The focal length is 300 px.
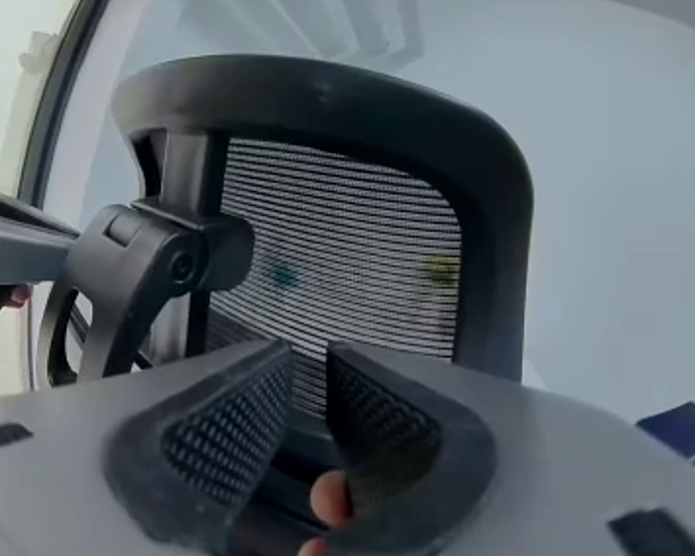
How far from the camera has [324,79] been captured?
0.077 metres

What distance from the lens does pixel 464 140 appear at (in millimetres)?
87

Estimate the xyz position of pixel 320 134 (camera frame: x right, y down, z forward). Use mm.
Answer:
(-8, -46, 88)

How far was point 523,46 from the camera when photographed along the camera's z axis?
3.333 ft

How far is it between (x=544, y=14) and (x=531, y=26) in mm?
117

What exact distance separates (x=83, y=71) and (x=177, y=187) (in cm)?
82.9

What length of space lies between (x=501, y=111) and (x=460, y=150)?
53.45 inches

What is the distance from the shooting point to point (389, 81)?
7.6cm

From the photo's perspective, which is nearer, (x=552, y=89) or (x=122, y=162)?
(x=122, y=162)

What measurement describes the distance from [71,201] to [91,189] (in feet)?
0.231

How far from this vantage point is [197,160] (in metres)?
0.106

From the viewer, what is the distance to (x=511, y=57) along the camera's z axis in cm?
104.0

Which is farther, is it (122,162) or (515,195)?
(122,162)

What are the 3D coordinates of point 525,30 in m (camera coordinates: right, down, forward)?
(0.897, -1.092, 0.999)

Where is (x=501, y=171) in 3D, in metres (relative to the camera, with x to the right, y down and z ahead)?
(0.054, -0.034, 0.094)

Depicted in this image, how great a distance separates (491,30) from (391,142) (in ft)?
5.281

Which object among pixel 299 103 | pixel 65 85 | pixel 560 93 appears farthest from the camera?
pixel 560 93

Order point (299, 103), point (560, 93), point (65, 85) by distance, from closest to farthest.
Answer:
point (299, 103), point (65, 85), point (560, 93)

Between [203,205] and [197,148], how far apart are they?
0.081 ft

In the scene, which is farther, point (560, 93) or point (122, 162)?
point (560, 93)

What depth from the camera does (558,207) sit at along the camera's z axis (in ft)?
3.538

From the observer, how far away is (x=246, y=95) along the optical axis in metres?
0.084

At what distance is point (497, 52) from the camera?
3.454 feet
